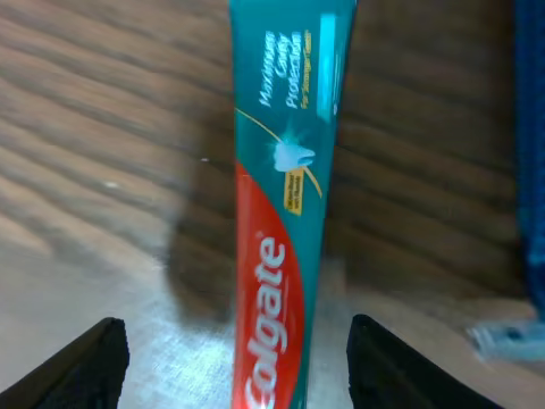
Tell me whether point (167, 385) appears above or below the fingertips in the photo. Below
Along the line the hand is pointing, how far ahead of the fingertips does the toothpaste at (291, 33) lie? 1.3 inches
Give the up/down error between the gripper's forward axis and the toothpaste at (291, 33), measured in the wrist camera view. Up: 2.8 inches
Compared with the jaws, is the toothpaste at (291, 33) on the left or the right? Right
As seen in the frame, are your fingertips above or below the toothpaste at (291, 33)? Below
